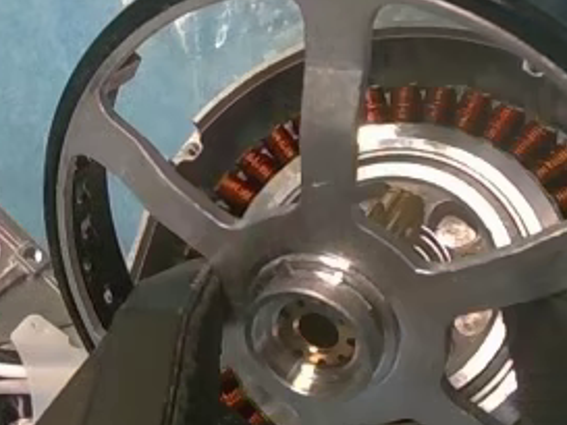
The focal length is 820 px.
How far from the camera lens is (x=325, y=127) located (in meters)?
0.088

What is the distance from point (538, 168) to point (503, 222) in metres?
0.012

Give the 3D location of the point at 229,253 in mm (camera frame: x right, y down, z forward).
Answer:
(-7, 5, 99)

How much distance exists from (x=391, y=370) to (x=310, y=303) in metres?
0.013

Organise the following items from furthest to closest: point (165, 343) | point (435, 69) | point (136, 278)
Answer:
point (435, 69) > point (136, 278) > point (165, 343)

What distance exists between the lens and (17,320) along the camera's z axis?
137 mm

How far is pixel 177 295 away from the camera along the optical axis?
89mm

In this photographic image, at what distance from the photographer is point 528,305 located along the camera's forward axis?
0.295ft

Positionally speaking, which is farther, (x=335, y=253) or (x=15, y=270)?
(x=15, y=270)

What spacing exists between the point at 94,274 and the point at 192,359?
0.048 metres

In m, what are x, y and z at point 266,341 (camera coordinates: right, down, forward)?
(-0.002, 0.016, 0.102)

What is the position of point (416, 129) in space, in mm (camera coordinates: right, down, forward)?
(25, -15, 152)

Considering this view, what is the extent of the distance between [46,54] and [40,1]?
1.9 cm

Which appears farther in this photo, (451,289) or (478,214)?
(478,214)

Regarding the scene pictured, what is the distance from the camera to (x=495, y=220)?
0.142m

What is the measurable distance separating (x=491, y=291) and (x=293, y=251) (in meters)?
0.023

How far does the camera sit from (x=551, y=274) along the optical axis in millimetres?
85

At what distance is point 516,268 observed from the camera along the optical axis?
86 mm

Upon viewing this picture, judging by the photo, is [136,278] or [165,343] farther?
[136,278]

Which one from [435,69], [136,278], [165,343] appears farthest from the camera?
[435,69]

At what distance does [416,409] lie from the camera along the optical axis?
3.88 inches

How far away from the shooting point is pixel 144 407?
0.233 feet

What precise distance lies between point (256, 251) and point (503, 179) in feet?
0.211
